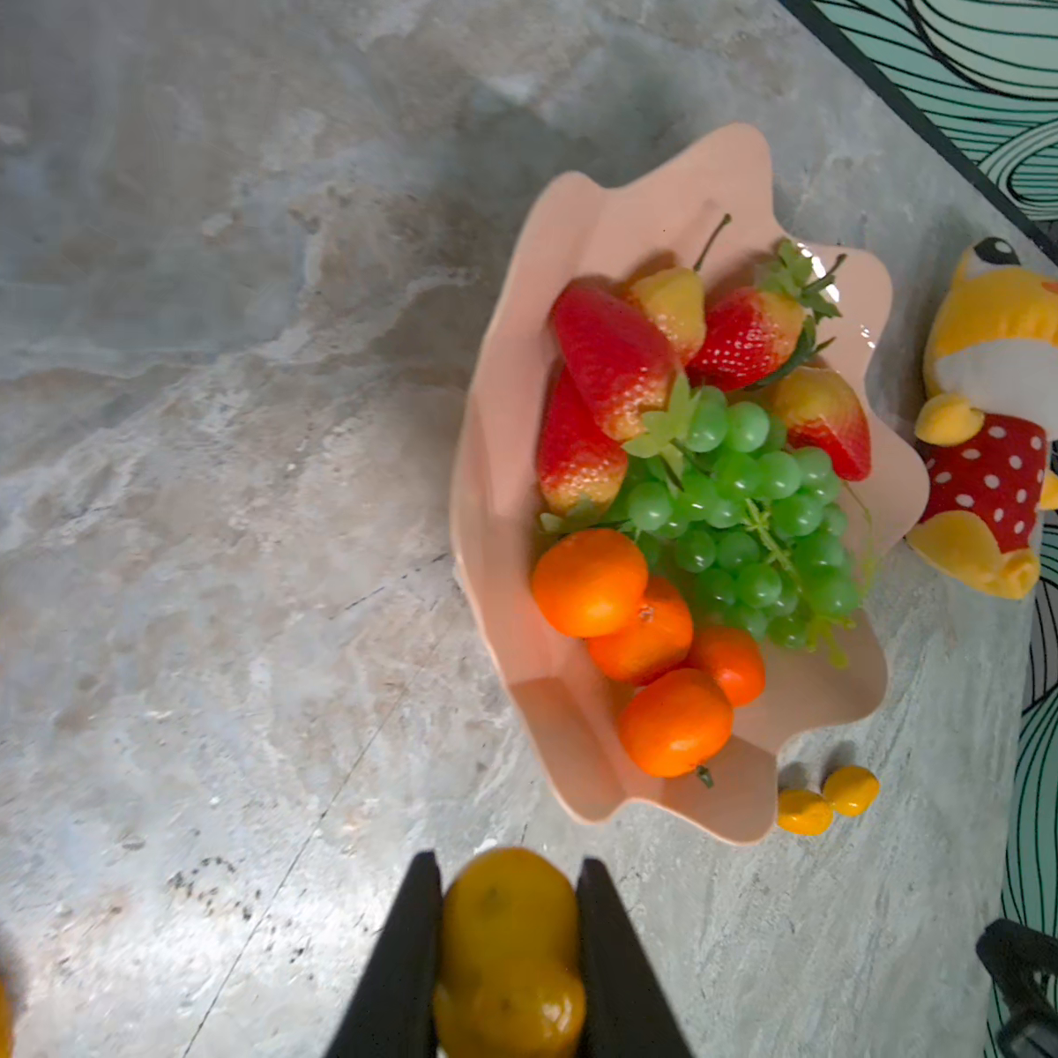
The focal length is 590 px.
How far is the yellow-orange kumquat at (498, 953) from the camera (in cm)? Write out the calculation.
Real span ≈ 1.8 cm
Opposite edges: (441, 953), (577, 953)
Apparent span = 577 - 441 = 136 px
Distance from the camera = focal length × real span / apparent span = 590 × 1.8 / 136 = 7.8 cm
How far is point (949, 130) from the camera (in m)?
0.444
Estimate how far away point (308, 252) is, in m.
0.209
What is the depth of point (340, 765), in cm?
22.3
